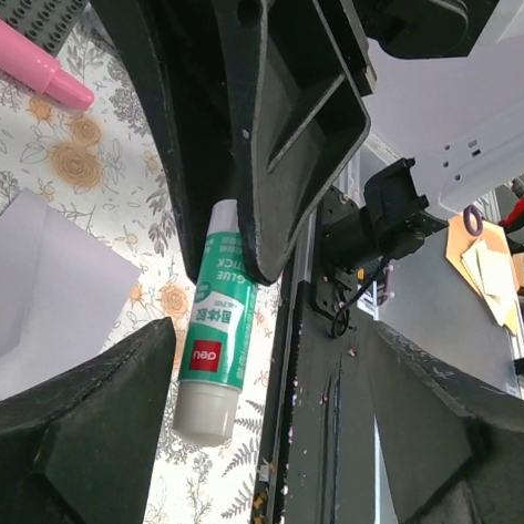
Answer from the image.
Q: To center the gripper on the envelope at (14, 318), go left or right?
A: Left.
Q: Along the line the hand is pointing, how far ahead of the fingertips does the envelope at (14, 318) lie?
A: 3.9 in.
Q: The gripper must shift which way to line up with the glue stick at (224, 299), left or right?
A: Left.
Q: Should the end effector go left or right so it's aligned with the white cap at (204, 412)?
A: Left.
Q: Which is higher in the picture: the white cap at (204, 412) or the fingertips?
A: The fingertips.
